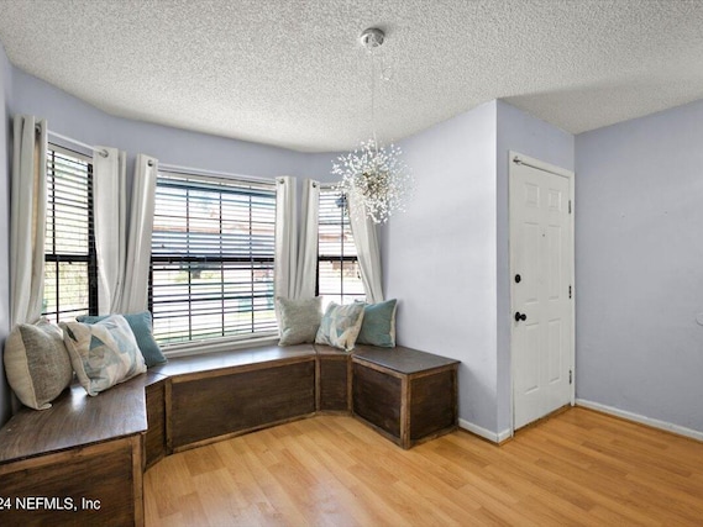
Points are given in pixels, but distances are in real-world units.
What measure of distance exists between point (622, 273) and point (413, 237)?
6.06 ft

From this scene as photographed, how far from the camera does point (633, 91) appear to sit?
8.34 ft

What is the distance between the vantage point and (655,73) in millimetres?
2286

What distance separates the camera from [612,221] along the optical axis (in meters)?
3.17

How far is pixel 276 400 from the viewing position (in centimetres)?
308

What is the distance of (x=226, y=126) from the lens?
3.21 meters

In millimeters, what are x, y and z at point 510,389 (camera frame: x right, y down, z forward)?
(1251, 987, 2797)

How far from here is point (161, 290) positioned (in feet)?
10.6

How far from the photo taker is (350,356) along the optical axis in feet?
10.6

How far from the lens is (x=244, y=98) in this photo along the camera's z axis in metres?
2.66

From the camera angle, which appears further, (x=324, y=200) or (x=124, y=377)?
(x=324, y=200)

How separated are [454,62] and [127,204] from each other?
2704 millimetres

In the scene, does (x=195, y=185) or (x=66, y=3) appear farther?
(x=195, y=185)

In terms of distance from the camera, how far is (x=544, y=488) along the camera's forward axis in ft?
7.06

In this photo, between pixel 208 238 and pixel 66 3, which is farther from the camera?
pixel 208 238

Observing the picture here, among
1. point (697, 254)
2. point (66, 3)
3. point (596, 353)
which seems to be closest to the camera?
point (66, 3)

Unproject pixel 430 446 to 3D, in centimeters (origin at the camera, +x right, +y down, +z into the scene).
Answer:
(60, 138, 270)

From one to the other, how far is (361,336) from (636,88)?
291cm

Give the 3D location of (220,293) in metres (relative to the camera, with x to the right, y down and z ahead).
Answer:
(-1.25, 0.28, 3.50)

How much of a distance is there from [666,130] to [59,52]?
4.28m

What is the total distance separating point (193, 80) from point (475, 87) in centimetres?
190

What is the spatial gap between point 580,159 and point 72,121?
426cm

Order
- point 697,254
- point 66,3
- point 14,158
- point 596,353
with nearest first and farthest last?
point 66,3 → point 14,158 → point 697,254 → point 596,353
